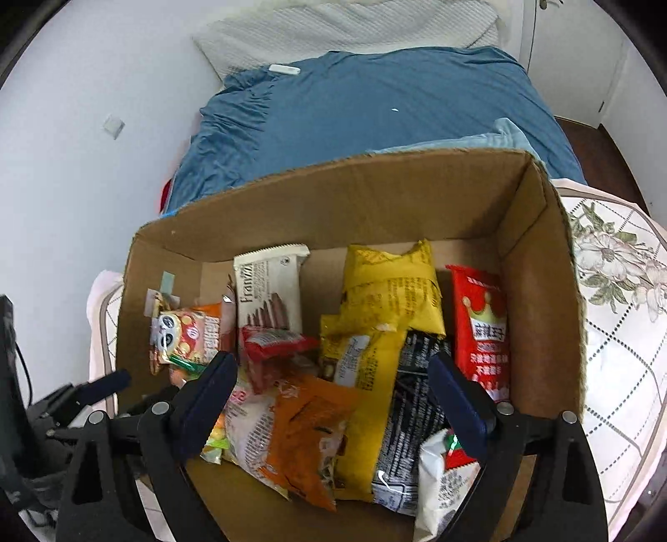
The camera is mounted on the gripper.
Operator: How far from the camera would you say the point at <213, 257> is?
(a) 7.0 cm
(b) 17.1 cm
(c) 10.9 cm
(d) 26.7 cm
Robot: d
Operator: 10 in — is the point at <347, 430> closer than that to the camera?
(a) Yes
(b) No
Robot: a
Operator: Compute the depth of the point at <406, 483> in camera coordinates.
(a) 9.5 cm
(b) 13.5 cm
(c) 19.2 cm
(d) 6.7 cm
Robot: b
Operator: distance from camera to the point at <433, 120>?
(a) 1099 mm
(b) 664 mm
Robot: b
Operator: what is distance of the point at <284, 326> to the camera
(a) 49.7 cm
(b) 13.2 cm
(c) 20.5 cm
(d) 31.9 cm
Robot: c
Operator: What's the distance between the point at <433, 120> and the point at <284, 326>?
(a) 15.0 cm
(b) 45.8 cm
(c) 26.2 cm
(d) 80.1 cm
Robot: d
